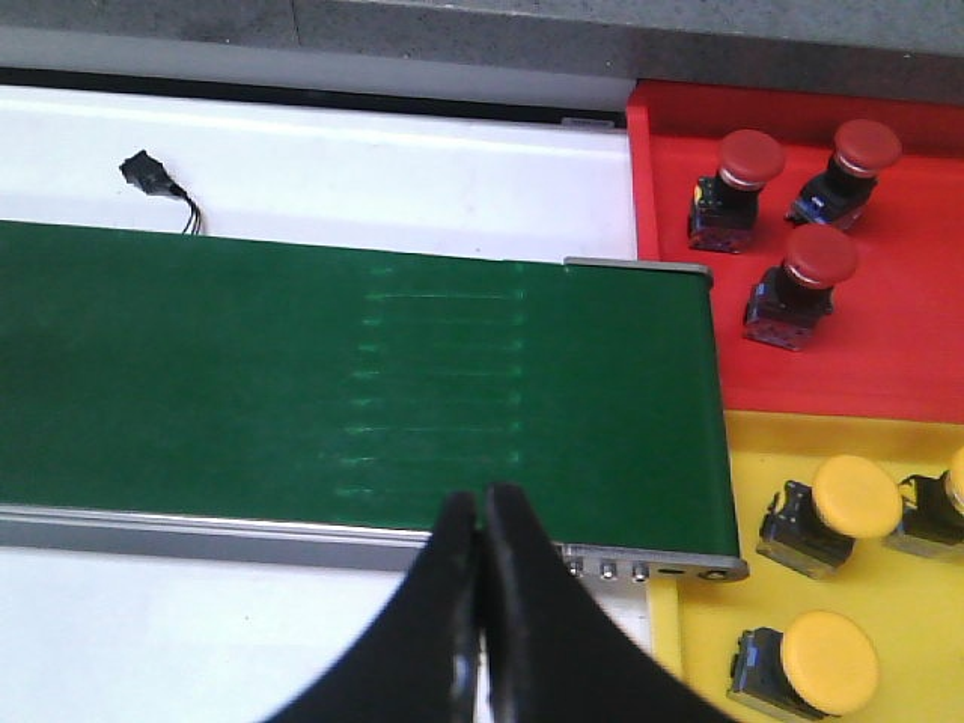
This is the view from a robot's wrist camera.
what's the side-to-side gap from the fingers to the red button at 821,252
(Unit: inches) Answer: 7.1 in right
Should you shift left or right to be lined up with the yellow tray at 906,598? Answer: right
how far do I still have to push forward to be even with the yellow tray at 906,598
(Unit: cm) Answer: about 20.2 cm
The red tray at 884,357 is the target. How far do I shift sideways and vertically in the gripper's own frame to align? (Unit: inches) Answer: 9.5 in right; 3.6 in down
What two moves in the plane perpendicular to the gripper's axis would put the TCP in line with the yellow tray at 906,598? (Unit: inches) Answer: 8.3 in right; 7.0 in down
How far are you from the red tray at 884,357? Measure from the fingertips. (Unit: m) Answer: about 0.406 m
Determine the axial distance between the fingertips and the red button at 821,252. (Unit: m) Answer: about 0.281 m
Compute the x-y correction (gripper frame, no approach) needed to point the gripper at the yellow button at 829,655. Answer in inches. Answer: 5.2 in right; 5.6 in down
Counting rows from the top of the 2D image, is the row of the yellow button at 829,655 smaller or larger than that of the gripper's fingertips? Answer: larger
